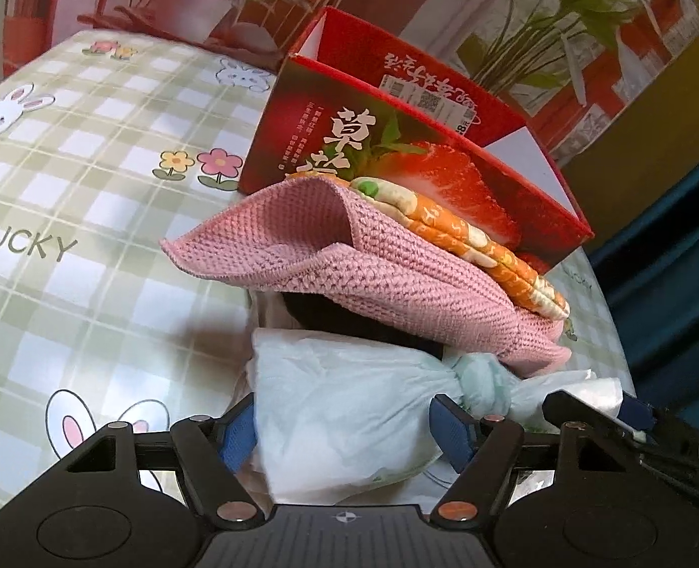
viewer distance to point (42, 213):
19.9 centimetres.
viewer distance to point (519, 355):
22.0 centimetres.
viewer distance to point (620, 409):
19.1 centimetres.
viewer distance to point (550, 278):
47.8 centimetres.
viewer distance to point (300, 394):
14.0 centimetres.
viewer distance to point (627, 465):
6.4 centimetres.
